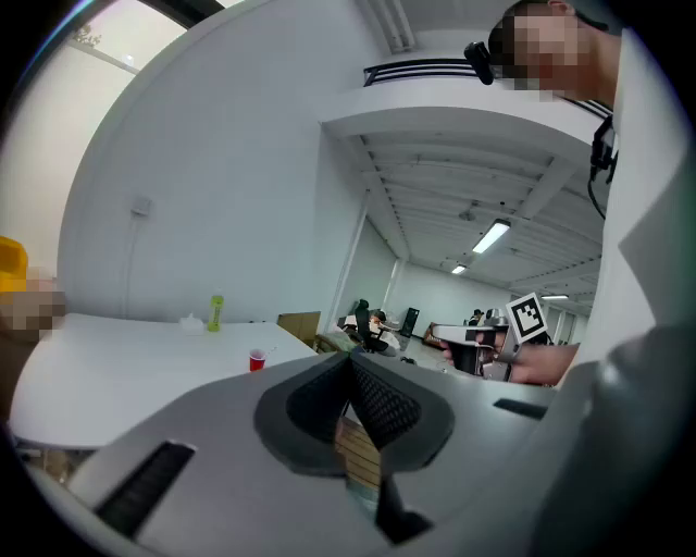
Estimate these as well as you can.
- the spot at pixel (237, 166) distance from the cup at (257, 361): 99 cm
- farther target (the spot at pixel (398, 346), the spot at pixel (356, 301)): the spot at pixel (398, 346)
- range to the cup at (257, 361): 52 cm
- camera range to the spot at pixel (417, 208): 252 cm
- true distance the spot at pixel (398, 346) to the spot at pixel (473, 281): 348 cm
